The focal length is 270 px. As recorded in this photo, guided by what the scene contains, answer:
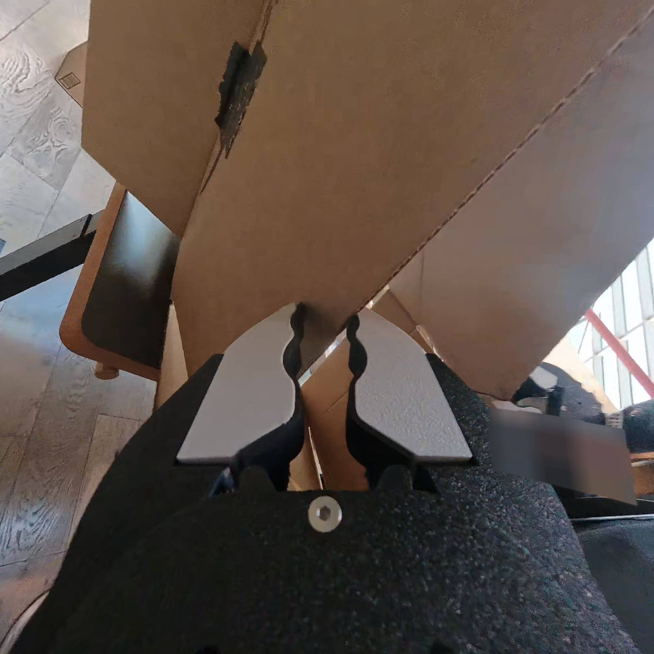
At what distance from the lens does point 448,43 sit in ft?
0.27

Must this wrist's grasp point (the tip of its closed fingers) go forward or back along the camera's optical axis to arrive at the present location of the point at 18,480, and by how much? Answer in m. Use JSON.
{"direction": "forward", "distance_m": 0.572}

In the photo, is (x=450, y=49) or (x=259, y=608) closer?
(x=259, y=608)

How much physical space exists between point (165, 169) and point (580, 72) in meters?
0.31

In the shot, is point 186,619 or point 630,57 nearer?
point 186,619

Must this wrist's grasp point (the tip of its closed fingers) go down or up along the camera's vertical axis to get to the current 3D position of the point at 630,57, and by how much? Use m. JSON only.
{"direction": "up", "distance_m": 0.166}

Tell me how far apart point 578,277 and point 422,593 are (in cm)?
30.7

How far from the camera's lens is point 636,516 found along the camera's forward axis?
0.33 m

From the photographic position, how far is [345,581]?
0.138ft

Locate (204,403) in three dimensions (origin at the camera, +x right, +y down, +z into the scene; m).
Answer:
(-0.034, 0.021, 0.076)

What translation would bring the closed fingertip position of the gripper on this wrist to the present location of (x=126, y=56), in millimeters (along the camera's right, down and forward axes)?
(-149, -192, 61)

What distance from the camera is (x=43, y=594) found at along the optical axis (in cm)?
69.8

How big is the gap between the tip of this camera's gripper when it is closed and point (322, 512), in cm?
10.2

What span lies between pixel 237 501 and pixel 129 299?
0.38m

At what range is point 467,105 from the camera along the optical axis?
3.12 inches

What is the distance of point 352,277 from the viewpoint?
4.44 inches

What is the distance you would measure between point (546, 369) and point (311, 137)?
38.7 cm

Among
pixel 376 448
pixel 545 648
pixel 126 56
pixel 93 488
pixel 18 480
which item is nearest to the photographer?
pixel 545 648

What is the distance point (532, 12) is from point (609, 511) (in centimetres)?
51.7

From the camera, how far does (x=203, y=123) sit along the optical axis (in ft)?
0.75

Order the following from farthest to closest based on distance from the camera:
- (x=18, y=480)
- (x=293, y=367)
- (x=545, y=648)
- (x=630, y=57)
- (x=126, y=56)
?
1. (x=18, y=480)
2. (x=126, y=56)
3. (x=630, y=57)
4. (x=293, y=367)
5. (x=545, y=648)

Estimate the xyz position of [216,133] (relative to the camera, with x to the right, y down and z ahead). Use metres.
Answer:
(-0.092, -0.162, 0.229)

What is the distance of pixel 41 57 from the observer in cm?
119.7

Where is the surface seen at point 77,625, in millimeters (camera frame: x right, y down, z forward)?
(-35, 41, 38)

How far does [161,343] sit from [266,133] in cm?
32.1

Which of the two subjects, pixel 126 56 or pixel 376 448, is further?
pixel 126 56

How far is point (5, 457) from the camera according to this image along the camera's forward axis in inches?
27.81
